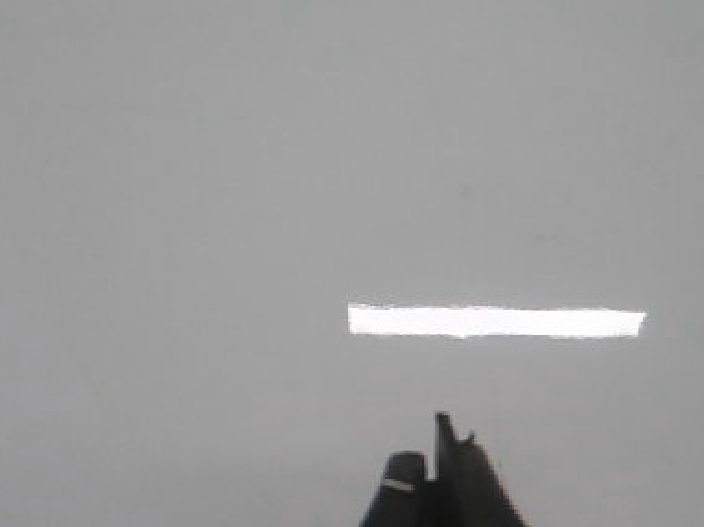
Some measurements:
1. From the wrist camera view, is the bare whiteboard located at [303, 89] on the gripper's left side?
yes
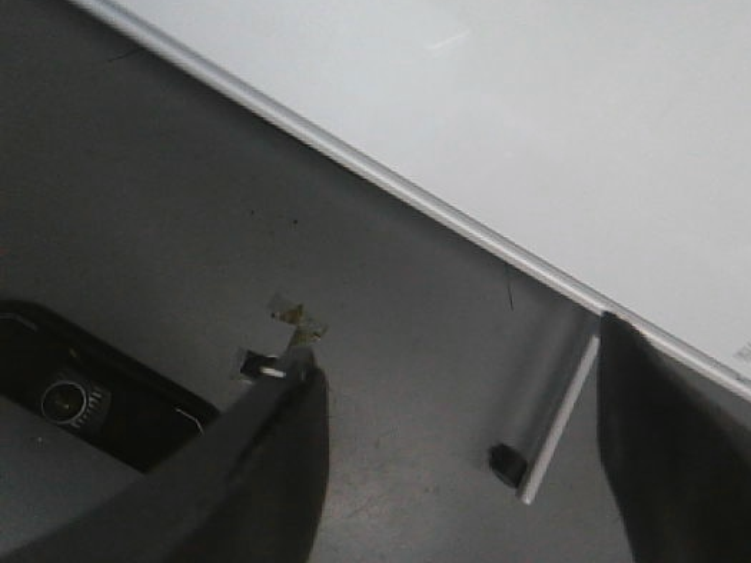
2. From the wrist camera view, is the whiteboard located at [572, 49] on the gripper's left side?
no
